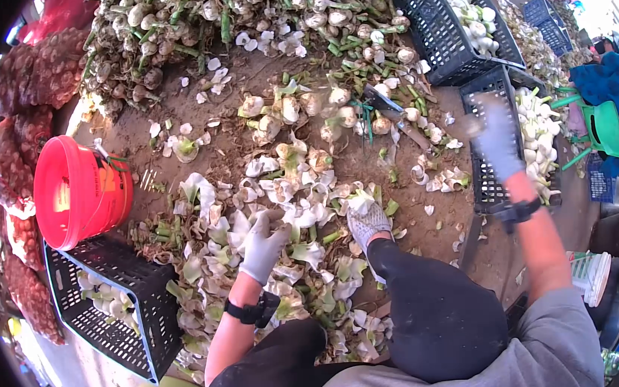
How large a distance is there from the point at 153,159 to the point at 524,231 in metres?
0.83

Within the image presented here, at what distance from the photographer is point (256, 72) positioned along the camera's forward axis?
0.53 m

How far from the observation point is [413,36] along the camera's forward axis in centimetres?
54.0

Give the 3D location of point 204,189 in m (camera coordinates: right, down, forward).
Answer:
(-0.246, -0.010, 0.498)

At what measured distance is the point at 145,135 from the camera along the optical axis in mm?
497

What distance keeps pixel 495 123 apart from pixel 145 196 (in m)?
0.80

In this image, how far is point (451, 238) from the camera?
0.59 metres

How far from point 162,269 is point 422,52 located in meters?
0.92

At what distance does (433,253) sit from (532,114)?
531mm

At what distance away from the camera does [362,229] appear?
0.53 meters

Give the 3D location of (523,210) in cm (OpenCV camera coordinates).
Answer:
(34.5, 2.7, 25.0)

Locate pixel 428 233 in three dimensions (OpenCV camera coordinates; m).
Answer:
(0.338, 0.116, 0.588)

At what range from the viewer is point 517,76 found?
1.234ft

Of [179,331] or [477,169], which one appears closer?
[179,331]

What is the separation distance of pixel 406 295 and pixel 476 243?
53.4 cm

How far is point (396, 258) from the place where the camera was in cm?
35.9

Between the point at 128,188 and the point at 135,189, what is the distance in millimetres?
31

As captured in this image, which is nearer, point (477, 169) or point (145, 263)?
point (145, 263)

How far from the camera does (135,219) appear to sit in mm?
494

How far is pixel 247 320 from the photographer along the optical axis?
1.018ft
